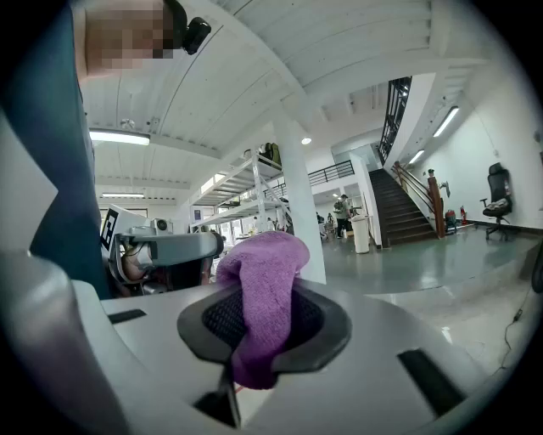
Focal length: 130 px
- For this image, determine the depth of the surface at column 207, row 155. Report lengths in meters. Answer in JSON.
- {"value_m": 2.188}
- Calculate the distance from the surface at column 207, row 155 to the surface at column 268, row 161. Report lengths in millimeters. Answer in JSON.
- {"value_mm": 1530}
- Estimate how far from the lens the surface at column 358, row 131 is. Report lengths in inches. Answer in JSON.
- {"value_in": 202.6}
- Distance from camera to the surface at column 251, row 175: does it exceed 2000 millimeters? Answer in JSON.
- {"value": false}
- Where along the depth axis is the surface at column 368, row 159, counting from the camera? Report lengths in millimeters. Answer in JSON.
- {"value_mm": 6193}
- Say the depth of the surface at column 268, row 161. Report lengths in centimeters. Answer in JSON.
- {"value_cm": 137.7}
